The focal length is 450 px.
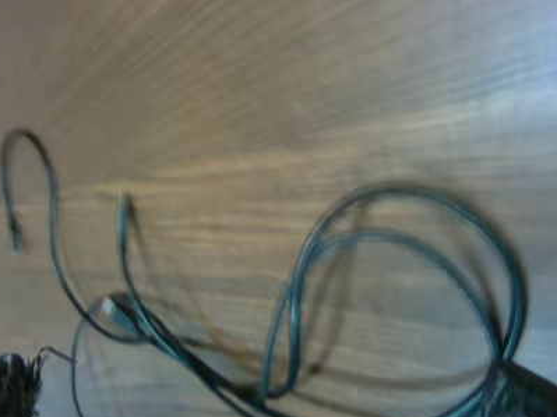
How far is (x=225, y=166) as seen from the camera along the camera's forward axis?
0.857ft

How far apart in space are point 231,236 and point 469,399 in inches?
5.87

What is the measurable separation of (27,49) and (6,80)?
61mm

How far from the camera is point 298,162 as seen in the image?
0.229m

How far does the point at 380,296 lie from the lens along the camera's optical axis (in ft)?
0.703

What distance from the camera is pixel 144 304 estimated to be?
1.148 feet

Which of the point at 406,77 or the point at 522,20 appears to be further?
the point at 406,77

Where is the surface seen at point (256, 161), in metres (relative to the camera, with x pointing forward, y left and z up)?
(0.245, 0.012, 0.026)

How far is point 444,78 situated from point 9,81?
0.411m

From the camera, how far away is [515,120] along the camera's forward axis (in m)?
0.164

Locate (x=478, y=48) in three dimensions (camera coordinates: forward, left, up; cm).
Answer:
(16.6, -7.2, 5.8)

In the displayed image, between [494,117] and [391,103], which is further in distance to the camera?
[391,103]

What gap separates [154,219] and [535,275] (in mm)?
236

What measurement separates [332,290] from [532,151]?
0.112m

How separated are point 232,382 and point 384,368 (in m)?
0.120

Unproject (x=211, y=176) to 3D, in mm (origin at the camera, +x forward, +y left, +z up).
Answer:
(271, 40, 19)

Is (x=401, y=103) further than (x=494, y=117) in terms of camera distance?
Yes

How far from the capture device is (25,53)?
1.282 feet

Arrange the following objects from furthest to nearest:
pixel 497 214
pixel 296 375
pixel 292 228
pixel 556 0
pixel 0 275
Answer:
pixel 0 275 → pixel 296 375 → pixel 292 228 → pixel 497 214 → pixel 556 0

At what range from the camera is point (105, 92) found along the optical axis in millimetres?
324

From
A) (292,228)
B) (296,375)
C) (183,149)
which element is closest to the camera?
(292,228)

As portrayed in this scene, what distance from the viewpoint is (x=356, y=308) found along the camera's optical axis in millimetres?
224

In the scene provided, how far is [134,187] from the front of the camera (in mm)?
324
